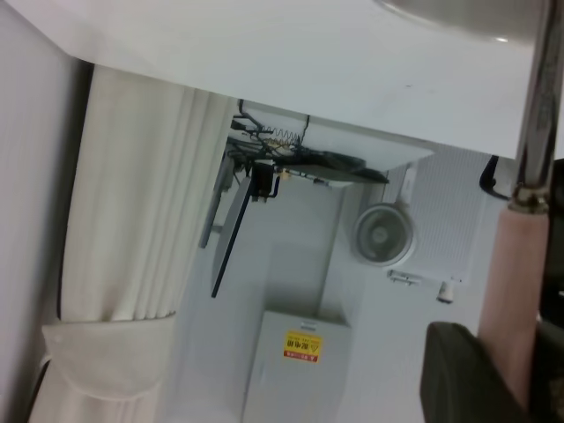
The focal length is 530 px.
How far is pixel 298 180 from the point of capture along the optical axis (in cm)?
293.9

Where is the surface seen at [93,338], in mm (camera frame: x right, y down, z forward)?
(-238, 159, 700)

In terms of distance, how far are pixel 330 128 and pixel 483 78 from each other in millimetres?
720

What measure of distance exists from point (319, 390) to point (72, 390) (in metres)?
2.508

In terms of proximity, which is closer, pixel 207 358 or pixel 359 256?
pixel 359 256

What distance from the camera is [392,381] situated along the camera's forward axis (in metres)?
3.005

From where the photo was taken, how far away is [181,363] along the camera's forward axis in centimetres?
308.9

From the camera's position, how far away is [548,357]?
0.111 metres

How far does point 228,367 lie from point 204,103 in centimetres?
256.2

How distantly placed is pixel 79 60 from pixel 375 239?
6.386 feet

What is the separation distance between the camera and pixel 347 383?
302.6 centimetres

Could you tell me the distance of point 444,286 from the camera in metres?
2.887

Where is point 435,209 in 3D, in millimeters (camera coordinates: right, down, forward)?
(795, -35, 2701)

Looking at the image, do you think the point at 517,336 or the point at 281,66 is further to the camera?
the point at 281,66

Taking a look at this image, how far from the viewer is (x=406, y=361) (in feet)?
9.805

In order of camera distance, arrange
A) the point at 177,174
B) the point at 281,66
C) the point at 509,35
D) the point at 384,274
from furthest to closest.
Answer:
the point at 384,274, the point at 177,174, the point at 281,66, the point at 509,35

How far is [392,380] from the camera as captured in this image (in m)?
3.004

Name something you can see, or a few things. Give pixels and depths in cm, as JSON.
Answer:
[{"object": "pink spoon", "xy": [519, 291], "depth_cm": 11.2}]
